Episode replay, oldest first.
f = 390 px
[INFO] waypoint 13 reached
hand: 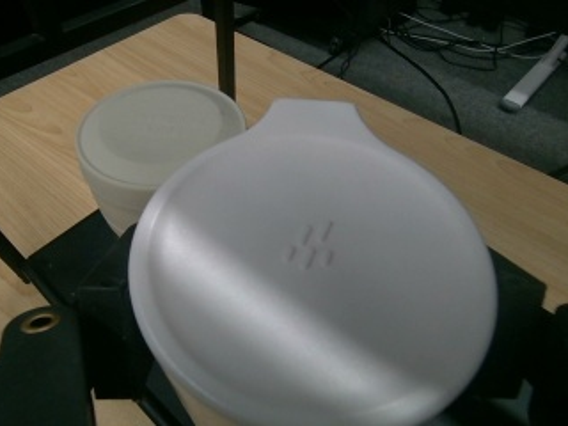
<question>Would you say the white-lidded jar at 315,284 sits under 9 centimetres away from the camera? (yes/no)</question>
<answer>yes</answer>
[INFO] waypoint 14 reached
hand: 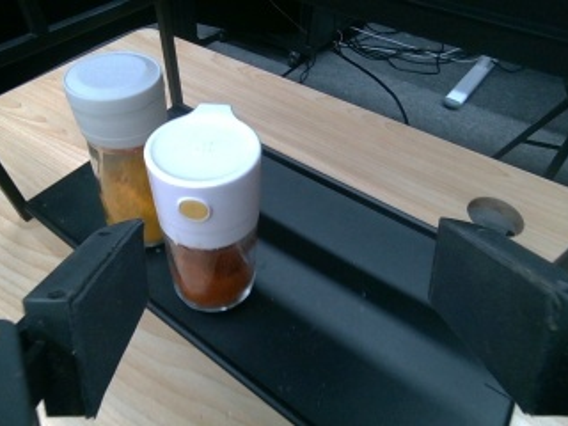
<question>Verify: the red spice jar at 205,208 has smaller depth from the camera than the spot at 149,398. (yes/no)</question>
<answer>yes</answer>
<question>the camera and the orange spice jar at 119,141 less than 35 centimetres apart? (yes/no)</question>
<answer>yes</answer>
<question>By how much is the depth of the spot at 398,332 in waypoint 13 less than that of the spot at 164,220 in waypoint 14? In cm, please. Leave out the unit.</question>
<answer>15.2</answer>
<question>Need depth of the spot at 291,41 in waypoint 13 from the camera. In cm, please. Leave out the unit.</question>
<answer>169.0</answer>
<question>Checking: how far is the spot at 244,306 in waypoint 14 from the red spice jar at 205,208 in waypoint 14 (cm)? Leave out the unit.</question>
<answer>11.8</answer>
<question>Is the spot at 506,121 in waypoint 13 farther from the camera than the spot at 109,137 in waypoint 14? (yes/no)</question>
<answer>yes</answer>
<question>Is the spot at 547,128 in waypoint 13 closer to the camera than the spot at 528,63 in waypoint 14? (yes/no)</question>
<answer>no</answer>
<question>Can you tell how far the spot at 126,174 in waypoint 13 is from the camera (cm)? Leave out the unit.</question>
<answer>11.0</answer>
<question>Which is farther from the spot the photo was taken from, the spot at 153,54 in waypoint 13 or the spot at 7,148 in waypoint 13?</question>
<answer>spot at 153,54 in waypoint 13</answer>
